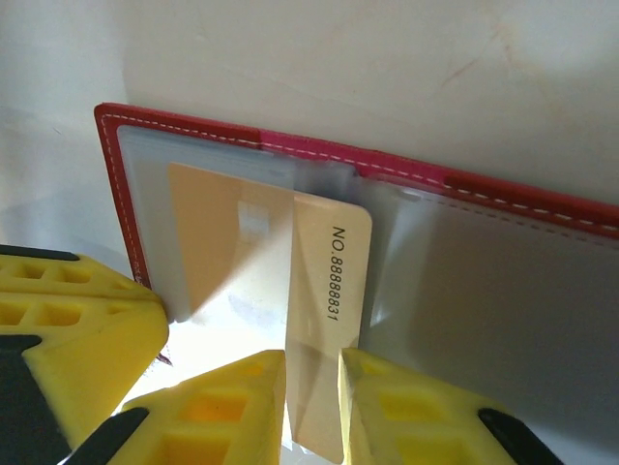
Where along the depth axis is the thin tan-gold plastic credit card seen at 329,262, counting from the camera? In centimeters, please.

About 8.2 cm.

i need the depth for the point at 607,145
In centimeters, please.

About 5.6 cm.

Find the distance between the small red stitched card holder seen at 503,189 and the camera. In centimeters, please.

About 6.4 cm.

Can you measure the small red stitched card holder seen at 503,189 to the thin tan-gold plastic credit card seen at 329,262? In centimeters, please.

About 3.6 cm.

